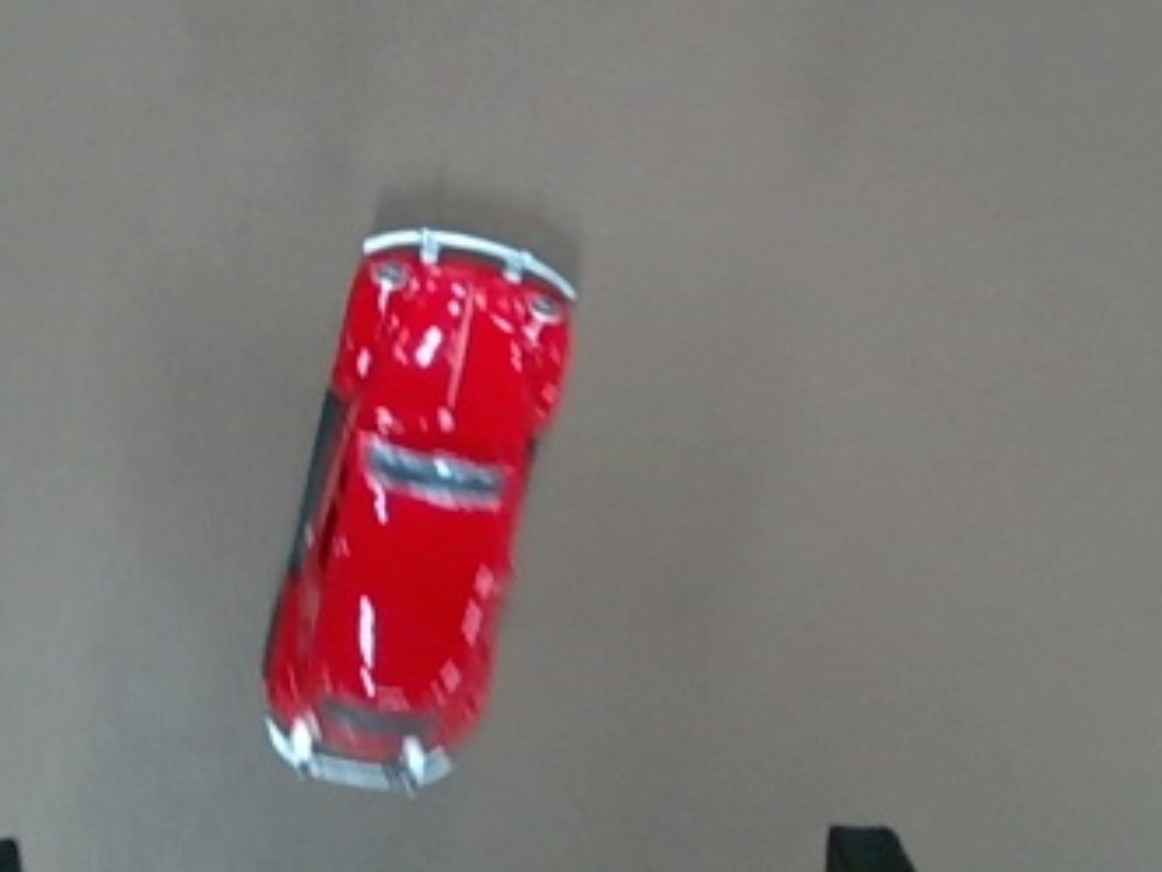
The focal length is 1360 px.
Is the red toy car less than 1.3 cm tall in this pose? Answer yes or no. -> no
